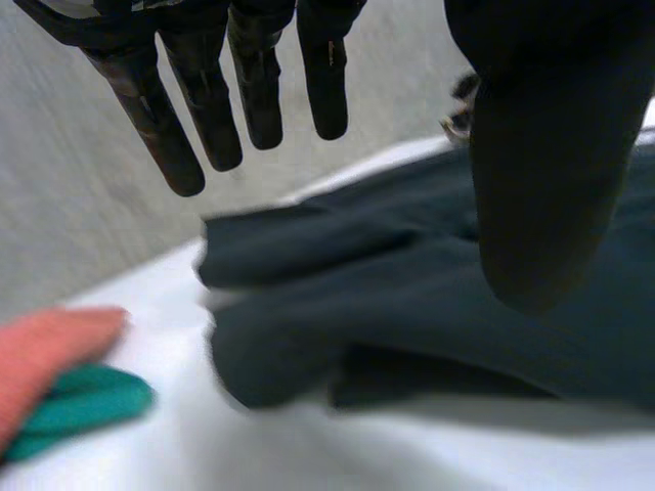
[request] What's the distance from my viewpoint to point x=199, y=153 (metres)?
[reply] 0.655 metres
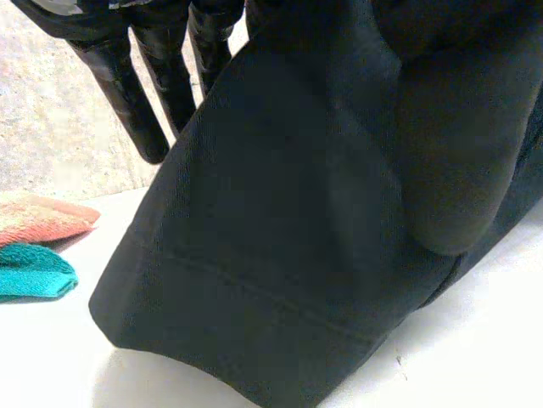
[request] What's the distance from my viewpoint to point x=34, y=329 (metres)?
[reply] 0.182 metres
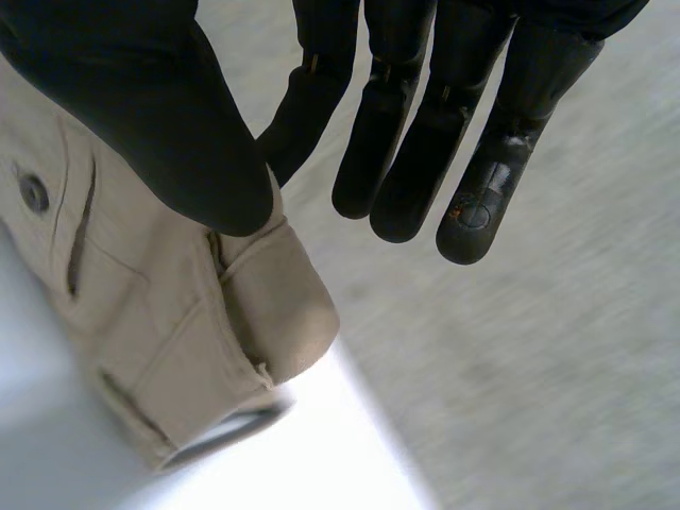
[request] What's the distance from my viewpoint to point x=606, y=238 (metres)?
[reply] 0.524 metres
